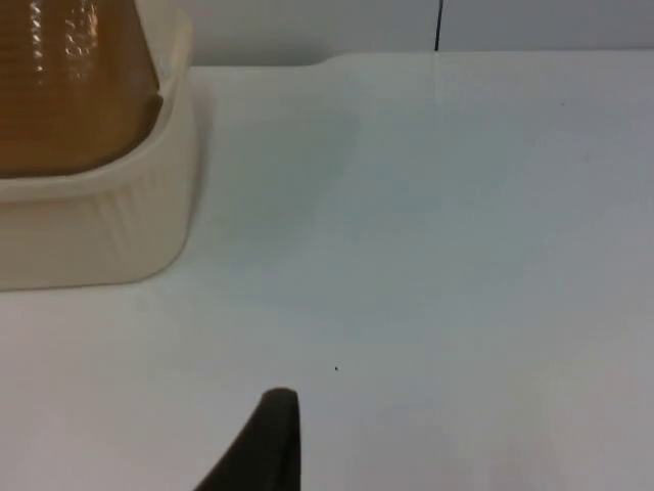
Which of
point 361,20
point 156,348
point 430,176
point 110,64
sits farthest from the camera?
point 361,20

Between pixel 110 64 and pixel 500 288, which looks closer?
pixel 110 64

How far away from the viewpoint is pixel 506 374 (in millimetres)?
454

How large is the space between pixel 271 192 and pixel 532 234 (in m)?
0.242

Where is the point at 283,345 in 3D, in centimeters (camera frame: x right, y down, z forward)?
(-3.3, 6.3, 47.8)

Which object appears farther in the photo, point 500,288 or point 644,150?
point 644,150

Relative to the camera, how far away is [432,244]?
54.2cm

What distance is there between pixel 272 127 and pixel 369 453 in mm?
380

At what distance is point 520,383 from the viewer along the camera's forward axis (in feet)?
1.474

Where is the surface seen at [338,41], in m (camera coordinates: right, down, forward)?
(0.015, -0.267, 0.752)

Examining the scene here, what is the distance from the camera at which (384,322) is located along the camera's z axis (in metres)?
0.488

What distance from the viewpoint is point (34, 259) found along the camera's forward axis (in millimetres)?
496

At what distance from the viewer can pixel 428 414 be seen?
435 millimetres

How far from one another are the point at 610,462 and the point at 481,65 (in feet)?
1.590

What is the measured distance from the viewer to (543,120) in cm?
65.7

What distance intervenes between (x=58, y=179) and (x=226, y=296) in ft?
0.514

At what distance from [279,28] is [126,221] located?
378 millimetres

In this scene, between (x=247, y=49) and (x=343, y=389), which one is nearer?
(x=343, y=389)

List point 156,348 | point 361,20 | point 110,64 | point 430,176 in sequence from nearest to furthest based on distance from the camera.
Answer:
point 110,64 < point 156,348 < point 430,176 < point 361,20

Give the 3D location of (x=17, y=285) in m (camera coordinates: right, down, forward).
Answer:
(-0.256, 0.019, 0.523)

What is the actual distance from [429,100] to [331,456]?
0.425 meters

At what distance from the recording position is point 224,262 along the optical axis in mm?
538

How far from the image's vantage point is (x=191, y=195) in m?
0.583
